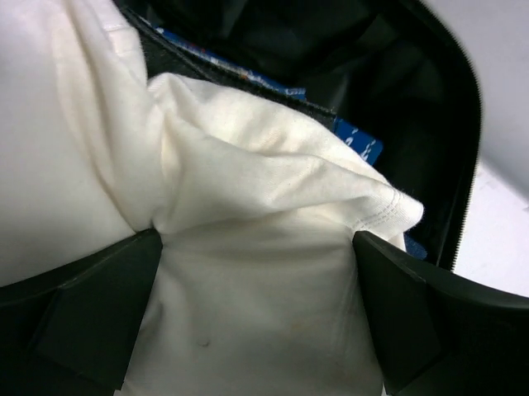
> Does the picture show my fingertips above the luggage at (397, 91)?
No.
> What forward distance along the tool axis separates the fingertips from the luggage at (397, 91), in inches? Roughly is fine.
5 inches.
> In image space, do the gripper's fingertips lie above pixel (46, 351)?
Yes.
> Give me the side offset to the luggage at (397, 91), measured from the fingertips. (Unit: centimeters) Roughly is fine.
10 centimeters right.
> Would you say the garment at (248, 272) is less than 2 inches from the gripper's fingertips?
Yes.
